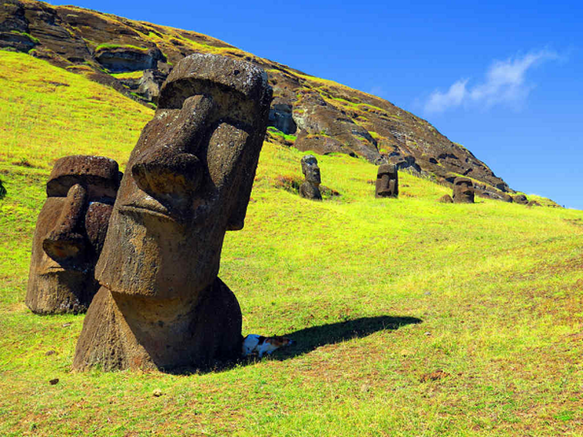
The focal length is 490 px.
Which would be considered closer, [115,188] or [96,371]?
[96,371]

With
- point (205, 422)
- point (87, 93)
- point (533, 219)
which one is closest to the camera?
point (205, 422)

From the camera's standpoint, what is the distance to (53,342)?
8695 mm

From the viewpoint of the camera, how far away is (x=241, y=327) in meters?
7.69

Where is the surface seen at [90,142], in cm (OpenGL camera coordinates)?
(-1361, 512, -3300)

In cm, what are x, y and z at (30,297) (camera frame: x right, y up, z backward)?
(-587, -177, -1095)

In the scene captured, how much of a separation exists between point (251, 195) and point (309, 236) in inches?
278

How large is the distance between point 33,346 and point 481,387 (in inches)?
289

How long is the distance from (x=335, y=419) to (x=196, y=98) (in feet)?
15.4

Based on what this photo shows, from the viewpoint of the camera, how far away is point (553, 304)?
787 centimetres

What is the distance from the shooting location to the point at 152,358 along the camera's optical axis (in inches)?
264

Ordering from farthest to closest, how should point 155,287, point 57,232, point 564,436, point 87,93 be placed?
point 87,93
point 57,232
point 155,287
point 564,436

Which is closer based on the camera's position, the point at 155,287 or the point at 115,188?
the point at 155,287

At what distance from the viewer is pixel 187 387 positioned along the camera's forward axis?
577 cm

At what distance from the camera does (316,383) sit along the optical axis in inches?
222

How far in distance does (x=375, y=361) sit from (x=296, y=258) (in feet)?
38.2

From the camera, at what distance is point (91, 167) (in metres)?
10.8

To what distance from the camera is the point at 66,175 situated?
1080cm

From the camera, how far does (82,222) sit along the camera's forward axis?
10492 millimetres

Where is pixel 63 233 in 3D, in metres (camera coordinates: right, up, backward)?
(-4.73, -0.31, -10.12)

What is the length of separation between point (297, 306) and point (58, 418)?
5923 millimetres

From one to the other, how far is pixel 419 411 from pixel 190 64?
18.1 ft

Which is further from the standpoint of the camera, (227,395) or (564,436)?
(227,395)
